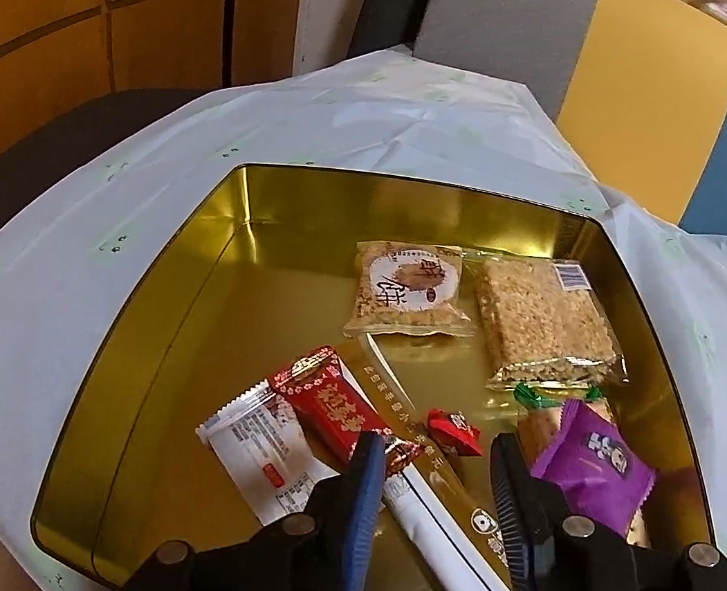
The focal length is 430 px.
### How far are the white-and-gold stick packet @ (445, 513) and pixel (629, 64) from each other?
around 99.0 cm

### Depth reading at the white-and-gold stick packet @ (445, 513)?
around 15.9 cm

### distance from camera to pixel (701, 275)?
around 34.0 cm

### Taking depth into account, what's the distance between pixel (701, 275) and pixel (411, 313)?
around 33.9 cm

### How much distance separates the camera from pixel (339, 425)?
around 18.3 cm

### Kindly provide the distance between pixel (580, 517) and pixel (306, 26).
around 154.2 cm

